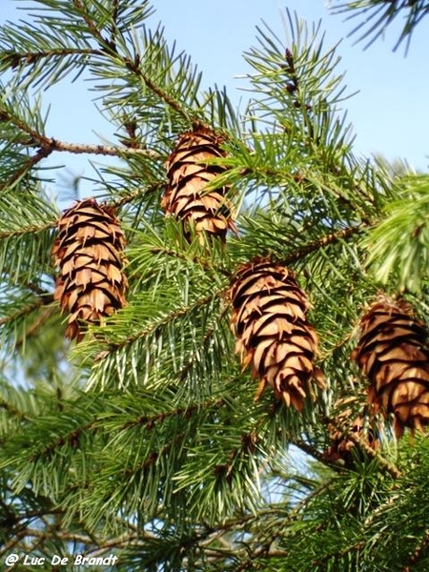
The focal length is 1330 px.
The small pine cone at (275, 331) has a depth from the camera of 0.613m.
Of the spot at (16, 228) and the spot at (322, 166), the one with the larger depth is the spot at (16, 228).
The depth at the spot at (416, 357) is 0.600m.
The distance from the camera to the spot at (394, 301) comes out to 0.627m.
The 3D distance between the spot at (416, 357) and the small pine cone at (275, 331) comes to 0.065m.
